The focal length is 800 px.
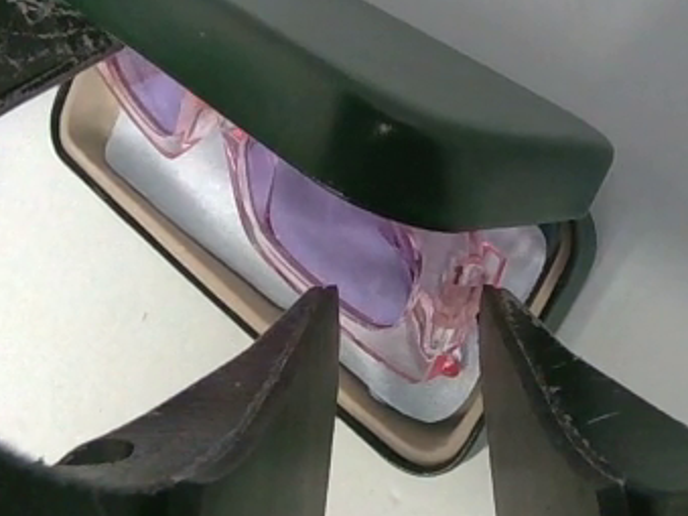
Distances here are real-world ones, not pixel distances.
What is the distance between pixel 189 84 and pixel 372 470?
116 mm

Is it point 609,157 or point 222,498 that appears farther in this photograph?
point 609,157

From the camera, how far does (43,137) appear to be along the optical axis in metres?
0.28

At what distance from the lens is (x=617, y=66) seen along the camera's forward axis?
0.515 ft

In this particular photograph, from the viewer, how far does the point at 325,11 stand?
13.9 centimetres

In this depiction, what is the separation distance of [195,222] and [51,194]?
2.91 inches

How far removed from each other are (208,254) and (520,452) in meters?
0.15

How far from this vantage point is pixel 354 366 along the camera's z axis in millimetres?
188

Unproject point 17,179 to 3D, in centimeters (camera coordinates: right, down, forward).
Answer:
(-11.2, -2.7, 28.3)

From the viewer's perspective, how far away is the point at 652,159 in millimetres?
153

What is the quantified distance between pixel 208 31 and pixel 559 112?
0.238 ft

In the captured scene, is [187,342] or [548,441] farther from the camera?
[187,342]

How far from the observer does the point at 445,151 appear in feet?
0.31

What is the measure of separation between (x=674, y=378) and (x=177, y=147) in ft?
0.46

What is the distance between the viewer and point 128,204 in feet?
0.76

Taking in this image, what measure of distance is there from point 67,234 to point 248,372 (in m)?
0.18

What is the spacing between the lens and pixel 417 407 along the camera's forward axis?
0.579ft

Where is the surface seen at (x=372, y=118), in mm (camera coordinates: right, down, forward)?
(3, -16, 93)

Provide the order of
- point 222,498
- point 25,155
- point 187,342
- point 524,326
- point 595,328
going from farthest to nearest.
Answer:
point 25,155
point 187,342
point 595,328
point 524,326
point 222,498

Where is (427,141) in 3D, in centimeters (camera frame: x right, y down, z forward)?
(1.0, -1.4, 9.3)

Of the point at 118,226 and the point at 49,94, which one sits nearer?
the point at 118,226

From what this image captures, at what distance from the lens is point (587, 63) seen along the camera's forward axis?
0.528 feet

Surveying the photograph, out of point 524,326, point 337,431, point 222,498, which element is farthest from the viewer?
point 337,431
